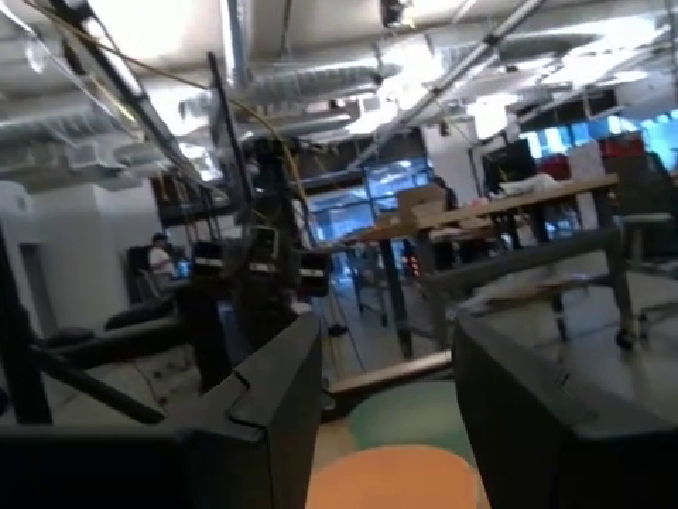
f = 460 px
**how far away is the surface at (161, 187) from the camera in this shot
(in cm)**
530 cm

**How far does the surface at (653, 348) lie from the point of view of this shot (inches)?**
106 in

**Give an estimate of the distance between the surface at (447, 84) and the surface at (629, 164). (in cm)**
293 cm

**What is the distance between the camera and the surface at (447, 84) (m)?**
5.40 m

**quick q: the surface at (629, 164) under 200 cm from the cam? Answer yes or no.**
no

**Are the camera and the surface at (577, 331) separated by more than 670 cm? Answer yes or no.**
no

